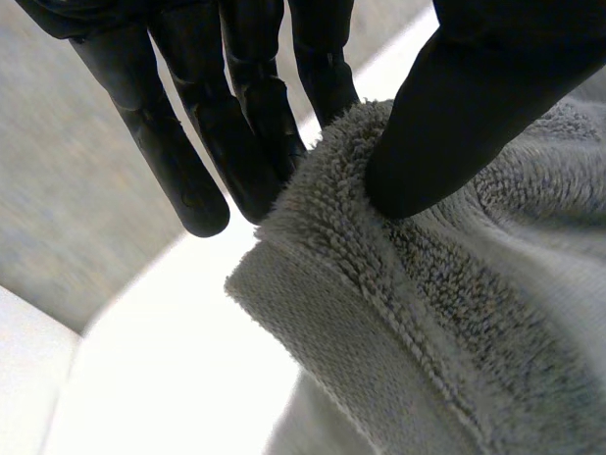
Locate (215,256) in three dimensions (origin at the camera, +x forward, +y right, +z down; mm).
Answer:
(537, -122, 40)

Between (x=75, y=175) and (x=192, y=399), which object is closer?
(x=192, y=399)

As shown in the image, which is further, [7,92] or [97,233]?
[97,233]

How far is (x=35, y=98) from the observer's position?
58.1 cm

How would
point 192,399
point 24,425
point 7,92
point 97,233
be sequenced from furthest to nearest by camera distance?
point 97,233 → point 7,92 → point 24,425 → point 192,399

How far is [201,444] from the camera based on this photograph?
29.2cm

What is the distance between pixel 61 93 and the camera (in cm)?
59.1

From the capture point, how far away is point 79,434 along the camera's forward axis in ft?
1.374

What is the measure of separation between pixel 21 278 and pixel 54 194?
0.506 feet

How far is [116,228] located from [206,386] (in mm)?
438

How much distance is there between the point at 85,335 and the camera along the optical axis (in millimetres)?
660

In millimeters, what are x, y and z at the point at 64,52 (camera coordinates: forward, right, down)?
(578, -360, -265)

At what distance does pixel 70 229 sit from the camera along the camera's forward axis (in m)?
0.649

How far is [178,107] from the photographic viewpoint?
2.162ft

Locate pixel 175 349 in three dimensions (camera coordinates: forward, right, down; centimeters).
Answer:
(41.9, -14.0, 13.4)

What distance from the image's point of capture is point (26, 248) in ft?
2.074

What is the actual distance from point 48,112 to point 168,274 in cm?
31.0

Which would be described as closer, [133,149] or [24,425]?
[24,425]

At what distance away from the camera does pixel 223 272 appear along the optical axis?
48.3cm

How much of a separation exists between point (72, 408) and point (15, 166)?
1.237 feet

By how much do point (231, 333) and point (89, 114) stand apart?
1.510 ft

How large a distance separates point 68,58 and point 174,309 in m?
0.419

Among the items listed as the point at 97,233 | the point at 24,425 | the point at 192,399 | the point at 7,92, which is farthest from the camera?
the point at 97,233
